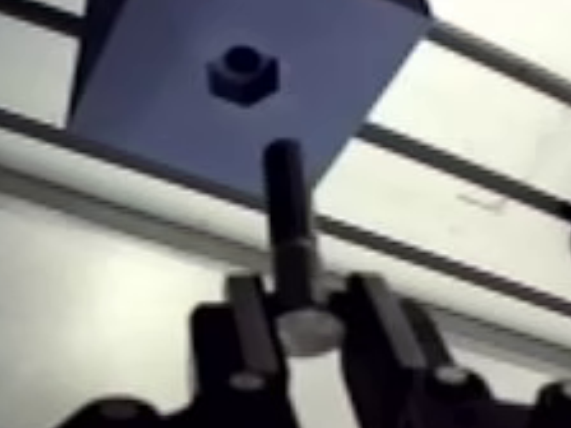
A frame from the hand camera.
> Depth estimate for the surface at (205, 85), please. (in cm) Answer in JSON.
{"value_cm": 25.7}
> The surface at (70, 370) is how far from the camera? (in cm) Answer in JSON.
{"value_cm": 44.0}
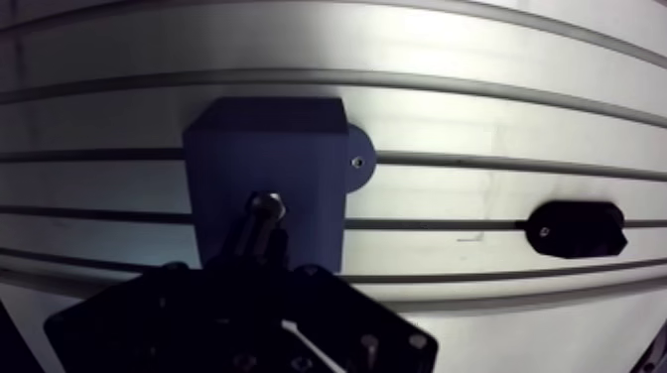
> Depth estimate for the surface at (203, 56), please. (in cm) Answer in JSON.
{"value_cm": 20.7}
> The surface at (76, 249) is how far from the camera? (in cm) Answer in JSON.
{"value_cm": 27.0}
